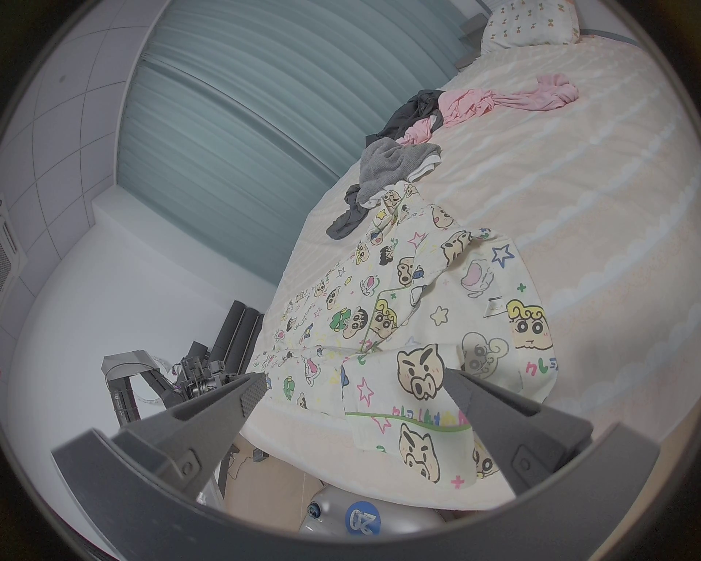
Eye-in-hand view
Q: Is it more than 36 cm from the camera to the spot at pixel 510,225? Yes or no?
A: No.
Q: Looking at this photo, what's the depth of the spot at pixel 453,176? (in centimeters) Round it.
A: Approximately 28 cm.
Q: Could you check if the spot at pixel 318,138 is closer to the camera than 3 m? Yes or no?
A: Yes.
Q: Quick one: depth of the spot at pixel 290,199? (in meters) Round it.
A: Approximately 1.65 m.
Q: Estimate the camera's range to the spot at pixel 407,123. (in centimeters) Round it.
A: Approximately 46 cm.
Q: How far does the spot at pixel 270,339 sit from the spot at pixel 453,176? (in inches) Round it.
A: Approximately 27 in.
